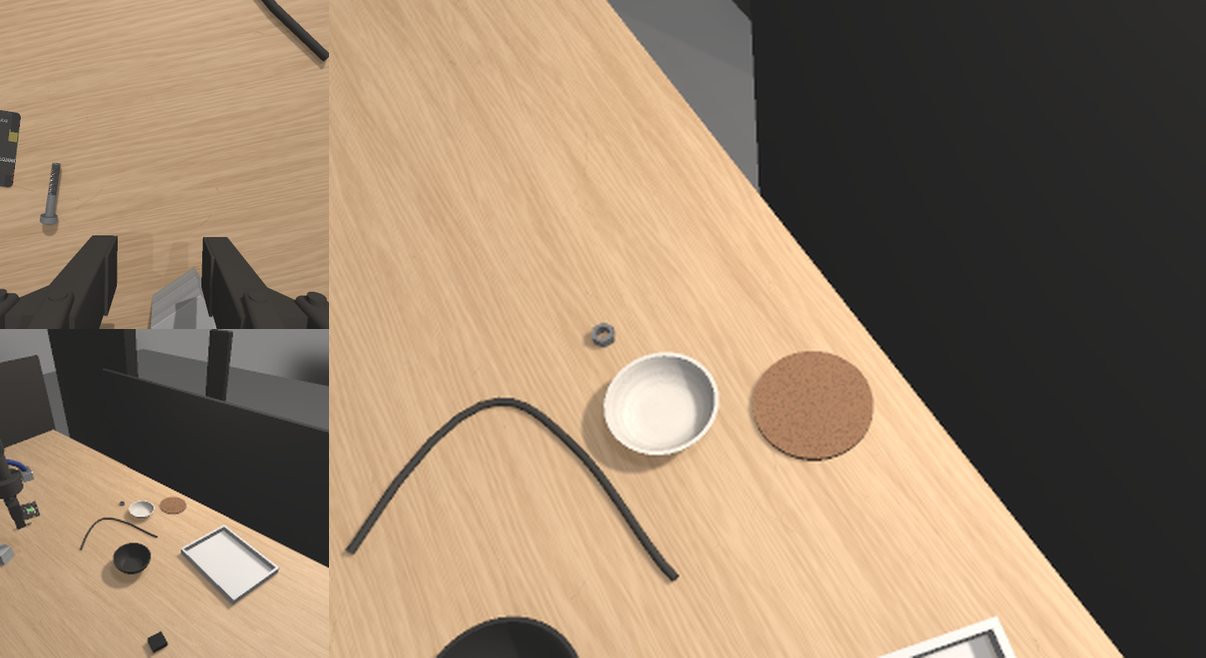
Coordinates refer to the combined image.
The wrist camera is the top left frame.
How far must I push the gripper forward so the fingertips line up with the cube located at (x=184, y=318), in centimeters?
4.6 cm
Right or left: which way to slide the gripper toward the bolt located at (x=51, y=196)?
Left
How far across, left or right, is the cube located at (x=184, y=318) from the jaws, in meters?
Right by 0.015 m
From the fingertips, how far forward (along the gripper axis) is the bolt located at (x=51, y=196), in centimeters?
7.4 cm
